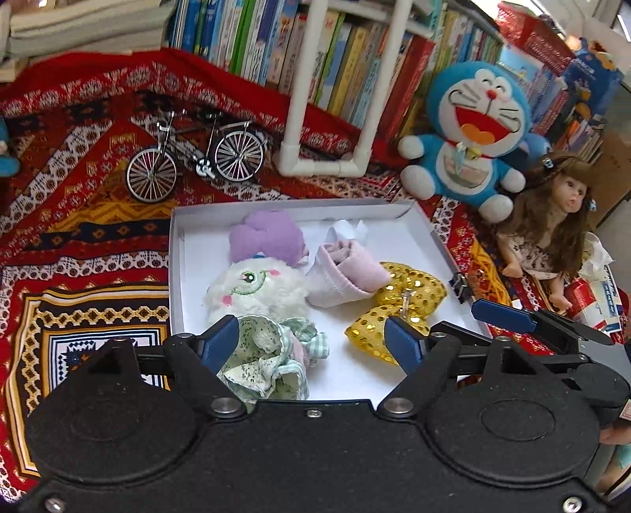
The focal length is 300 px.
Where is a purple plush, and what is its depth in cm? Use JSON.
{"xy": [264, 236], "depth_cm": 27.6}
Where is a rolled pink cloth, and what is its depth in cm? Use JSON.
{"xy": [344, 272], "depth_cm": 25.8}
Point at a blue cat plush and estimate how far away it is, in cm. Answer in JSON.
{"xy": [469, 143], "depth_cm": 37.2}
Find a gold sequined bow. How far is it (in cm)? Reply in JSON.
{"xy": [399, 308], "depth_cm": 26.0}
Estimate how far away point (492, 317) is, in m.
0.211
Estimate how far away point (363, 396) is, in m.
0.233
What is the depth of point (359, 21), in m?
0.313
